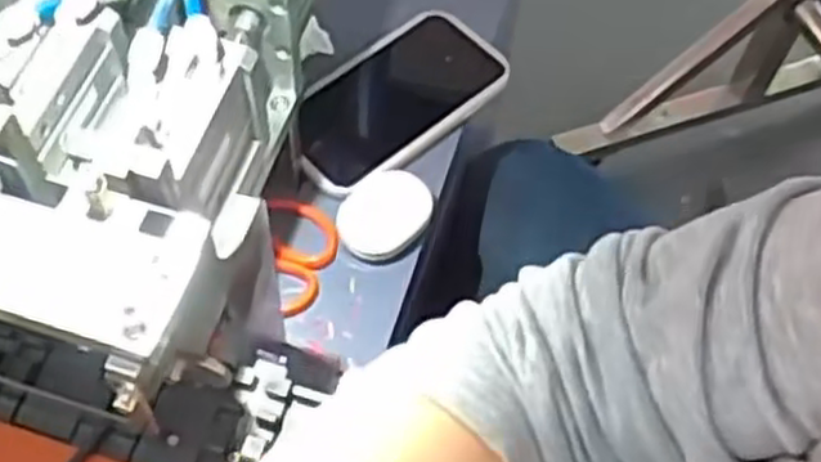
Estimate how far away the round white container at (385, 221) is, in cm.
57.7
